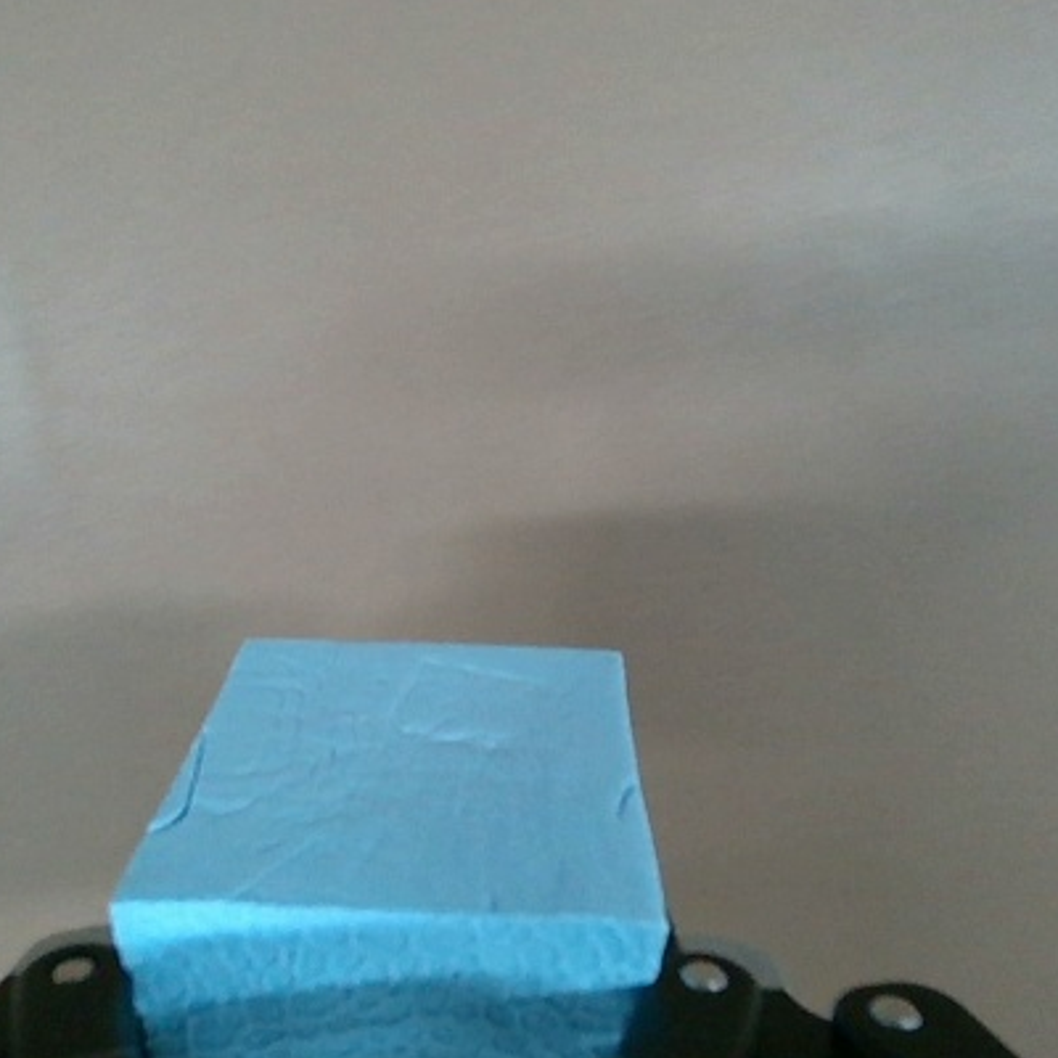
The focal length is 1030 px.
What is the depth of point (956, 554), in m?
0.286
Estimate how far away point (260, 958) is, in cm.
11.5
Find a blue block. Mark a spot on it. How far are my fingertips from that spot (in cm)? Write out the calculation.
Where the fingertips would meet: at (417, 920), depth ≈ 16.4 cm
Blue block: at (387, 916), depth ≈ 11.3 cm
Ahead = object depth - fingertip depth = 11.3 - 16.4 = -5.1 cm
Right of the fingertips ≈ 0.0 cm
Down from the fingertips ≈ -2.0 cm
Total distance = √(ahead² + right² + down²) = √((-5.1)² + 0.0² + (-2.0)²) = 5.5 cm
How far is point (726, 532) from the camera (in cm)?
27.9
